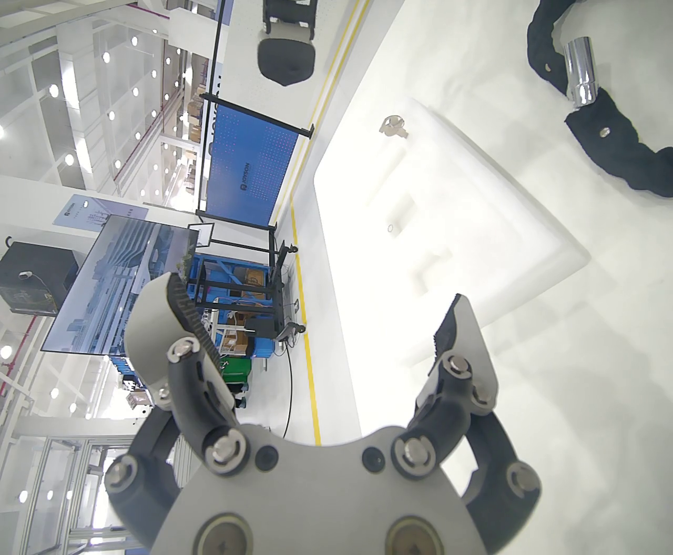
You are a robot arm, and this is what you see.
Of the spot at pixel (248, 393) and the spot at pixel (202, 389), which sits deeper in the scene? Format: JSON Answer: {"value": "spot at pixel (248, 393)"}
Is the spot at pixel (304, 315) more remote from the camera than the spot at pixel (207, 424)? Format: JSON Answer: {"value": true}
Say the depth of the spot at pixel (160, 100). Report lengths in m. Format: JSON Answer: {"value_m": 4.71}
